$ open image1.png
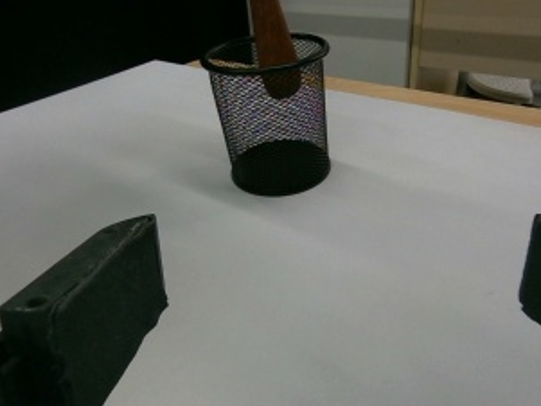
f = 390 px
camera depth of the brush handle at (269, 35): 280 mm
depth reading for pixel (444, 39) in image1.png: 1320 mm
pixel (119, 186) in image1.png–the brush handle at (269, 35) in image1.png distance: 175 mm
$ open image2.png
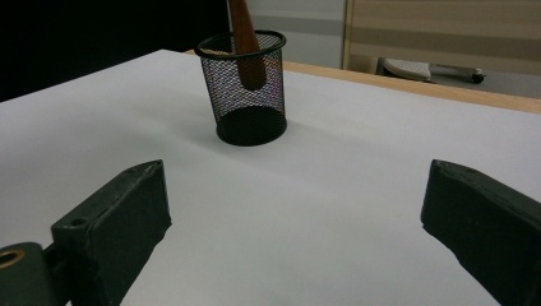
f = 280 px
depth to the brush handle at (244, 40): 284 mm
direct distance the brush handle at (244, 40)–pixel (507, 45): 1284 mm
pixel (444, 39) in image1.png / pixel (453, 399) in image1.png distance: 1442 mm
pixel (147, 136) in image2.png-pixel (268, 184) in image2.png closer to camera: Pixel (268, 184) in image2.png
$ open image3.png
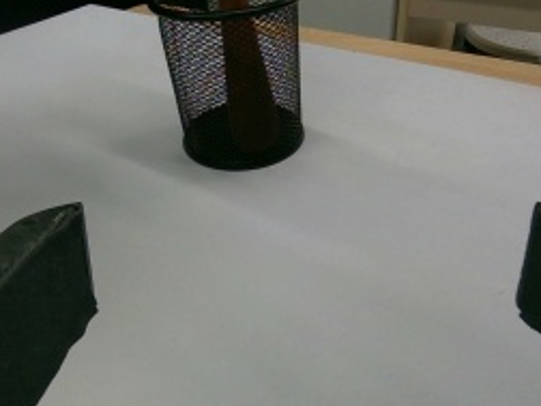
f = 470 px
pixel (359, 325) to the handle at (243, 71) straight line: 147 mm
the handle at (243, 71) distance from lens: 256 mm
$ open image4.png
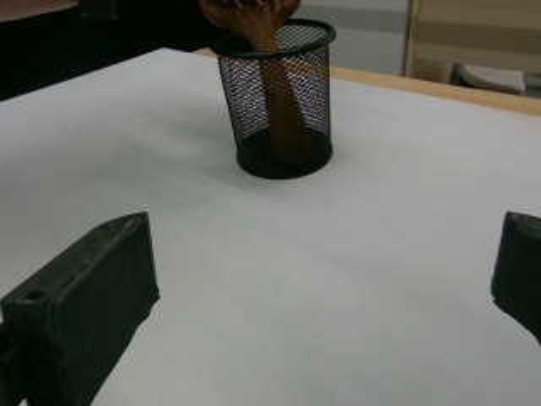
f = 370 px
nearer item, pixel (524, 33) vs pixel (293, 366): Pixel (293, 366)
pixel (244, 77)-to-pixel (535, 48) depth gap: 889 mm
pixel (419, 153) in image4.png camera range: 300 mm
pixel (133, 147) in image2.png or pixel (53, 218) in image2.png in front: Pixel (53, 218) in image2.png
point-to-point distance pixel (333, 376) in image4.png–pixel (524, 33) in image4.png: 1398 mm
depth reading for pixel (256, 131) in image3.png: 280 mm
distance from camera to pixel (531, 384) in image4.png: 147 mm
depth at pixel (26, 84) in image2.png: 822 mm
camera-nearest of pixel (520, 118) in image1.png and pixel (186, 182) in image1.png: Pixel (186, 182) in image1.png
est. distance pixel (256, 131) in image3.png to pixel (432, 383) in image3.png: 167 mm
